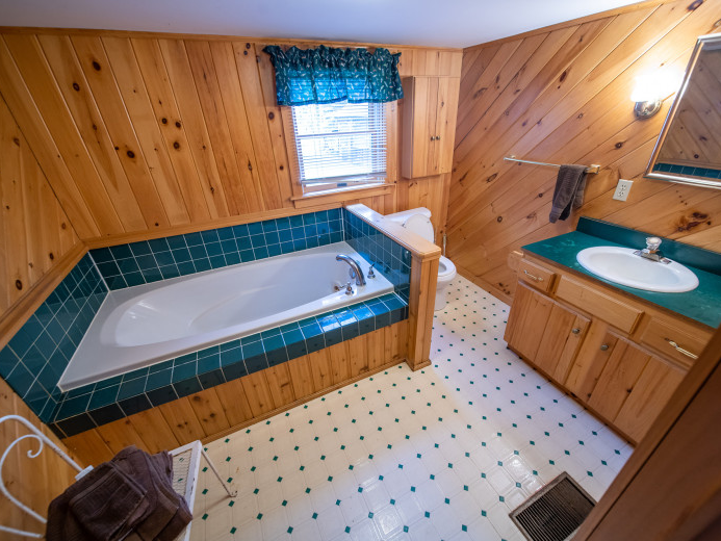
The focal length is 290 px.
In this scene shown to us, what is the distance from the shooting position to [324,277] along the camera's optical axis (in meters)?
2.40

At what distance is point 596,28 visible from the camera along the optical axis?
1592mm

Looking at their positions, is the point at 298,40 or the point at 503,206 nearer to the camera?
the point at 298,40

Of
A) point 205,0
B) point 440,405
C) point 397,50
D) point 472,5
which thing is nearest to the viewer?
point 205,0

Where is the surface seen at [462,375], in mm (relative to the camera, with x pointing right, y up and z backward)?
(669, -687, -1927)

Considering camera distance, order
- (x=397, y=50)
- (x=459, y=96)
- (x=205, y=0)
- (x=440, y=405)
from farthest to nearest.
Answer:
(x=459, y=96)
(x=397, y=50)
(x=440, y=405)
(x=205, y=0)

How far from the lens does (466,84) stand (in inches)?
94.4

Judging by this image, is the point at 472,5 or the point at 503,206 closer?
the point at 472,5

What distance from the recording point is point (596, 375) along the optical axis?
150 cm

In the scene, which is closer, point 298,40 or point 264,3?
point 264,3

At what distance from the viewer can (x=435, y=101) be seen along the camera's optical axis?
89.5 inches

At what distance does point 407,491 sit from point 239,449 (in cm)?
88

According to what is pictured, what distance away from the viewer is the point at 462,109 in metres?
2.50

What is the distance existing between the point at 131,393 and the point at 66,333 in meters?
0.52

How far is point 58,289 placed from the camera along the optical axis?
4.76 ft

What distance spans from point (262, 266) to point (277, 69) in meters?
1.32

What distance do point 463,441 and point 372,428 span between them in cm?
48

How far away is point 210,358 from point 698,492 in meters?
1.61

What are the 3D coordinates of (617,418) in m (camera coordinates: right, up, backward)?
(1.28, -0.74, -1.47)

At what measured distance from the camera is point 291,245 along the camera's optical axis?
2394 mm

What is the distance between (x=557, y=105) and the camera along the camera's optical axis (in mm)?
1859

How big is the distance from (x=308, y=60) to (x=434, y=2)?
2.73 ft

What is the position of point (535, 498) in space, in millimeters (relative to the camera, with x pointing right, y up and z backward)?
(778, -1018, -1307)
